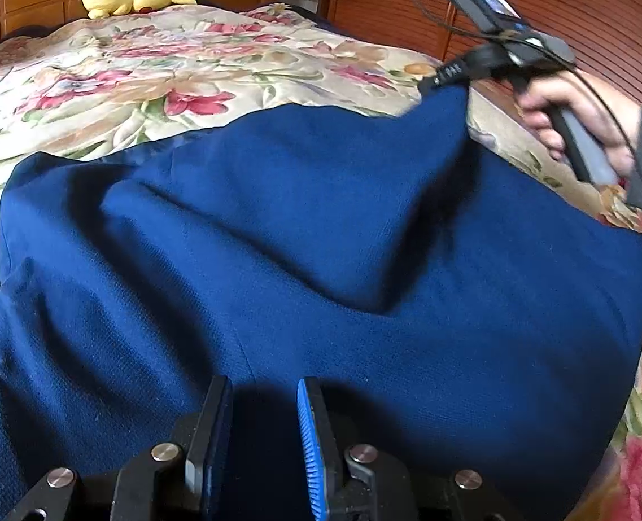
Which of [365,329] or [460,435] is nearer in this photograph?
[460,435]

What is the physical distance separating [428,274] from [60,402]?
0.169 meters

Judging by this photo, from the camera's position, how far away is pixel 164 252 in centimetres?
14.8

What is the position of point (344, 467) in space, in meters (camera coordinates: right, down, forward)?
(0.007, 0.048, 0.072)

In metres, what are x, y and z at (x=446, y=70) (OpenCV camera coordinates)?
(0.109, -0.159, 0.247)

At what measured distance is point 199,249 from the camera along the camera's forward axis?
0.488ft

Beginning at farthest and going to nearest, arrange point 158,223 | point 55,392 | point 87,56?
point 87,56, point 158,223, point 55,392

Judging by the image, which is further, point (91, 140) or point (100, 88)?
point (100, 88)

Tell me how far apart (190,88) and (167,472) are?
460 millimetres

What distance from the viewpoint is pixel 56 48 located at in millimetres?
672

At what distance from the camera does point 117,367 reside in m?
0.105

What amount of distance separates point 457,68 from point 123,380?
11.89 inches

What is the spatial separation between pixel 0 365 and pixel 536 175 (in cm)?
62.4

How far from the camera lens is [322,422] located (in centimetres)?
8.8

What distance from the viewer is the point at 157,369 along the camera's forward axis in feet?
0.355

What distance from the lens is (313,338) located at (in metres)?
0.131

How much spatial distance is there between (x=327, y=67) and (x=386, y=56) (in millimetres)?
216

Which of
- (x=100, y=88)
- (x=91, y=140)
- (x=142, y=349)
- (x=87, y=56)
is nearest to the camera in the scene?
(x=142, y=349)

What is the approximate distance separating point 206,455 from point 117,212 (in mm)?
144

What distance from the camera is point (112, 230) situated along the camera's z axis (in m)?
0.152

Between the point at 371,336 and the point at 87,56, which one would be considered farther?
the point at 87,56

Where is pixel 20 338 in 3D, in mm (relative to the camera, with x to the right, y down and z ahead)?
(-117, 27, 97)

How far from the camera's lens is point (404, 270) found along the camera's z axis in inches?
6.55
